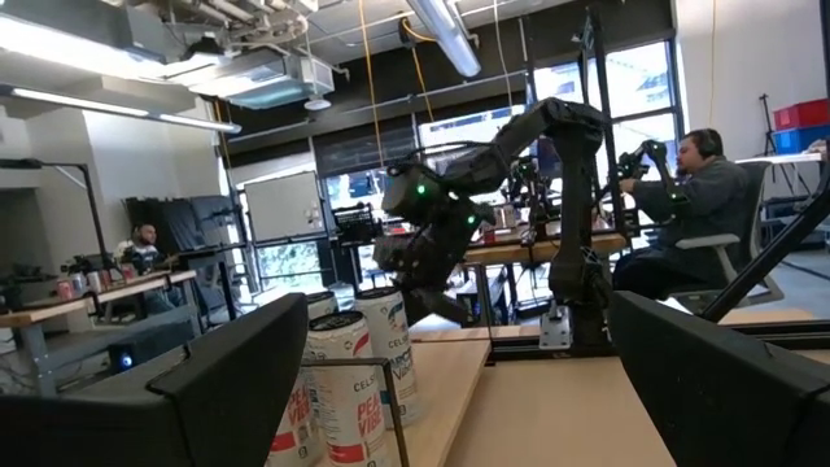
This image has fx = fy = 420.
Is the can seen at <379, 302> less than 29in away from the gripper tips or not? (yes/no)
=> Yes
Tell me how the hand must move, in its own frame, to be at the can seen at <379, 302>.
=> 2.1in to the left, 6.5in down, 11.9in forward
